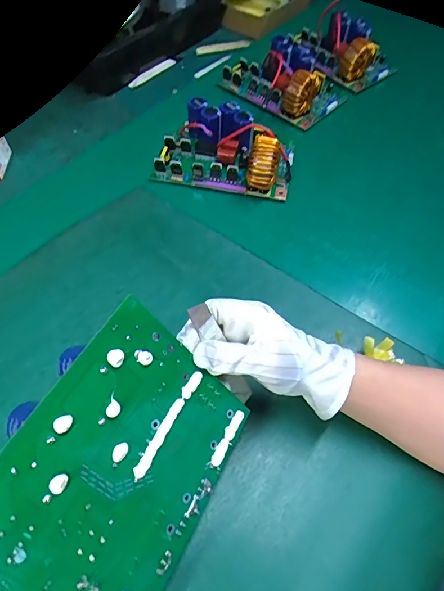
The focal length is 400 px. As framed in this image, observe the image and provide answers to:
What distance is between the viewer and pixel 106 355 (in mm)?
253

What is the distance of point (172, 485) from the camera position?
0.885 feet

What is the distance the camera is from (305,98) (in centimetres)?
61.9

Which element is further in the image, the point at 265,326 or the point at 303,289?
the point at 303,289

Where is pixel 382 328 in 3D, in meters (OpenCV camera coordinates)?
(0.180, 0.037, 0.448)

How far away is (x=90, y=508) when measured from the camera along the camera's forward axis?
232 mm

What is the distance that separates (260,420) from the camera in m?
0.380

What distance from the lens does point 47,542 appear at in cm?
21.5

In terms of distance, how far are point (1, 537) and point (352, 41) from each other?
0.797 meters

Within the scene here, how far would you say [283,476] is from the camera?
357mm

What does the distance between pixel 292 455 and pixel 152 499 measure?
0.503 ft

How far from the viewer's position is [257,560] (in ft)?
1.059

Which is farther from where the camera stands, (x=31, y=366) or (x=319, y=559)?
(x=31, y=366)

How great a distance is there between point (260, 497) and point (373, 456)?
0.358 ft

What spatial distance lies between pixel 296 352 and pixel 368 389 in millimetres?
76

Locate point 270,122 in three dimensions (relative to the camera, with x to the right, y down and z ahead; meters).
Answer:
(0.079, -0.280, 0.646)

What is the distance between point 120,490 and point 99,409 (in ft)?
0.169

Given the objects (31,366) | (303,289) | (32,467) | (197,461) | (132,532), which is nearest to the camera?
(32,467)

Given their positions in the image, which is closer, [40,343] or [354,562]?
[354,562]

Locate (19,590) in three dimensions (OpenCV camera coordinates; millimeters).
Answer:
(-103, 151, 204)

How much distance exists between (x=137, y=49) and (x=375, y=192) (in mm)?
537

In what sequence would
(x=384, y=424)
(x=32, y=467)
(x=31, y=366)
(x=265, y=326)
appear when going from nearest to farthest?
(x=32, y=467), (x=265, y=326), (x=384, y=424), (x=31, y=366)

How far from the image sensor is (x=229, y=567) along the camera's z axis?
0.319 metres
